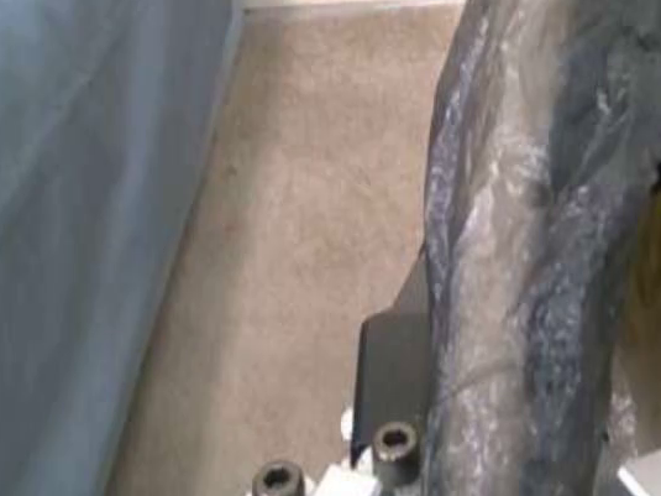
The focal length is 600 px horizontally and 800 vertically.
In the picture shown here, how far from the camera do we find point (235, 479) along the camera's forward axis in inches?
20.23

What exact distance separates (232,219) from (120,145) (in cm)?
24.3

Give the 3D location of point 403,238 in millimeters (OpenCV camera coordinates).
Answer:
(78, -7, 634)

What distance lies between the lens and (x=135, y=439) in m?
0.553

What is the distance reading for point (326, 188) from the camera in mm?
690

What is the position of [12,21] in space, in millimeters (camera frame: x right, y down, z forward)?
(-180, -96, 369)

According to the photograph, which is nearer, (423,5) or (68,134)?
(68,134)

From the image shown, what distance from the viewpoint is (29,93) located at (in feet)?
1.191

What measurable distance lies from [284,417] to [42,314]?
0.231 meters

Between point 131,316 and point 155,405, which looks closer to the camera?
point 131,316

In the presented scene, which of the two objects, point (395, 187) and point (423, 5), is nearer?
point (395, 187)

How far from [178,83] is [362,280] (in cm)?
21.9

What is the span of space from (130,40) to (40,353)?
0.630 feet

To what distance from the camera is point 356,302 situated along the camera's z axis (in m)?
0.595

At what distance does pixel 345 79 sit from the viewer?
2.606 feet

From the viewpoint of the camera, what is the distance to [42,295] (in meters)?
0.359

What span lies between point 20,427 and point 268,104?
50.0 centimetres

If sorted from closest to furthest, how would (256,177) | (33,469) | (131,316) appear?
(33,469), (131,316), (256,177)

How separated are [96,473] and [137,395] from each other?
18.1 cm

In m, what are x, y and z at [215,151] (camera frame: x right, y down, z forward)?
(-0.135, -0.086, 0.751)

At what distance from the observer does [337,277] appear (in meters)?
0.616

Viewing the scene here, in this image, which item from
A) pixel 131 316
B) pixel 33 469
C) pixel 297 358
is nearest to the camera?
pixel 33 469

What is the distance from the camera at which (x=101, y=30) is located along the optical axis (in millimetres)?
432
